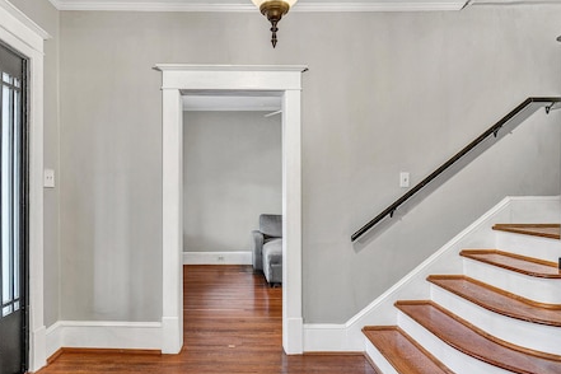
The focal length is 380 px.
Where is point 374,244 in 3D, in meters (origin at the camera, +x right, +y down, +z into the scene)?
(0.72, 0.45, 3.07)

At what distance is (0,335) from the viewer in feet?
7.08

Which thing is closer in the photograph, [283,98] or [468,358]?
[468,358]

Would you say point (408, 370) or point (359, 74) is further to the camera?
point (359, 74)

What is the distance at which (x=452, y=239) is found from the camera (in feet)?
10.2

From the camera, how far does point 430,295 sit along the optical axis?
9.98 ft

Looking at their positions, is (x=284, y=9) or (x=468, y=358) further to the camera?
(x=468, y=358)

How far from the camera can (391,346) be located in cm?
265

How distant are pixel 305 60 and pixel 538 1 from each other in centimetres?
181

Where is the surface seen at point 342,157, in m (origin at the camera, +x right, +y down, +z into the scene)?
(0.47, -0.23, 3.05)

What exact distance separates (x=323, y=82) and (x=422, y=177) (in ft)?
3.48

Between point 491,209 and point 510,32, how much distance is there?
4.45ft

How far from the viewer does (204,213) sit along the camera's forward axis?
662cm

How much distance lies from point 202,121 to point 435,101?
443 centimetres

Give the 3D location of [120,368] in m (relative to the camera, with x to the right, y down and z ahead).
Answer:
(-1.13, 1.28, 2.56)

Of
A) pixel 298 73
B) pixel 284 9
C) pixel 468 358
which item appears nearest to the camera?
pixel 284 9

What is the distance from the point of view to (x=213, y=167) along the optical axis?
6.69 metres

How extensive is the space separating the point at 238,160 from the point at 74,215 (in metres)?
4.08

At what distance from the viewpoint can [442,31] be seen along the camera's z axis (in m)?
3.14

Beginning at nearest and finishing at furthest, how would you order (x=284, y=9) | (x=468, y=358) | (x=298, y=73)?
(x=284, y=9) < (x=468, y=358) < (x=298, y=73)

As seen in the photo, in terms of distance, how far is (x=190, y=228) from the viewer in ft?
21.6

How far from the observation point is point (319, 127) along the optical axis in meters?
3.03

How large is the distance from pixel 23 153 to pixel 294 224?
6.49ft
